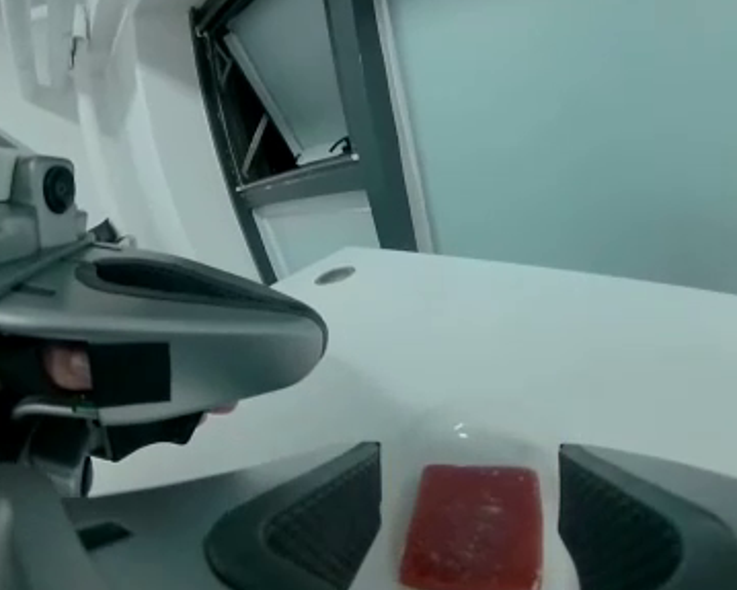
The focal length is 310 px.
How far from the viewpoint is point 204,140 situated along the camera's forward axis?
1.29 meters

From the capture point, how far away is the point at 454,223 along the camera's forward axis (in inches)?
32.54

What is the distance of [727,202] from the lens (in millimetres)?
332

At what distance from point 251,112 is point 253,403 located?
1489mm

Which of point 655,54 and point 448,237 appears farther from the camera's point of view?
point 448,237

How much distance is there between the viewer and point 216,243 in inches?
55.56

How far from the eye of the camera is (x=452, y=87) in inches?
25.40

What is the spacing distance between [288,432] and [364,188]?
28.35 inches

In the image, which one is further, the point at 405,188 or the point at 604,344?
the point at 405,188

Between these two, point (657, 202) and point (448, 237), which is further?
point (448, 237)

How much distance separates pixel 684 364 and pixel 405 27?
0.89 metres

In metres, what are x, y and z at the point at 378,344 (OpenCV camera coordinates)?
(0.009, 0.049, 0.314)

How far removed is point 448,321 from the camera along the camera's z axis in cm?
30.9

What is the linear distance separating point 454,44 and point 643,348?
0.75 m

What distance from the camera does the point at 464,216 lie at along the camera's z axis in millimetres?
797

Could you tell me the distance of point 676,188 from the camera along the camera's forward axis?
402 millimetres

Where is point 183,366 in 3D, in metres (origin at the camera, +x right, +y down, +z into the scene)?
(-0.052, 0.019, 0.085)

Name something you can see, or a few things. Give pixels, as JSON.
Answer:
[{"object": "meat", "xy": [475, 527]}]
